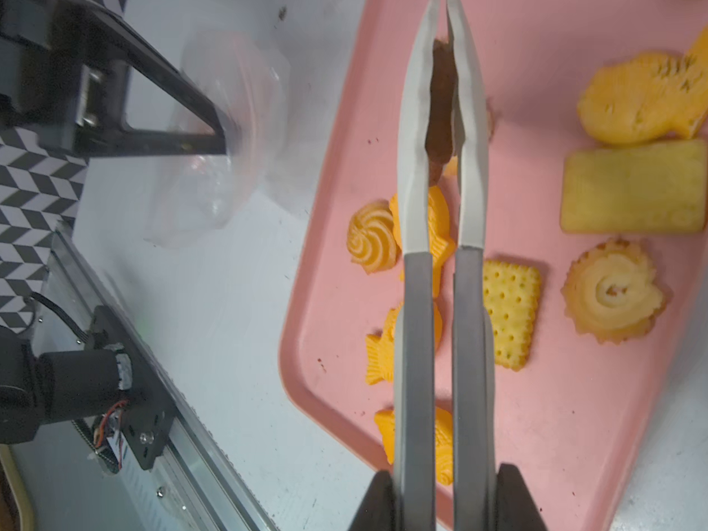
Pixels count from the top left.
Question: What distance separates the tray at (586, 450) from the camera (millimetres)?
Answer: 149 millimeters

Question: What is the distance between the camera and the cookies at (633, 192) (millimetres)?
Answer: 140 millimeters

Question: The spot at (531, 306): how much farther than the spot at (409, 237) (millimetres)?
Answer: 77 millimeters

Question: Check whether the distance from the camera to the spot at (312, 419) is below 440 millimeters.
Answer: Yep

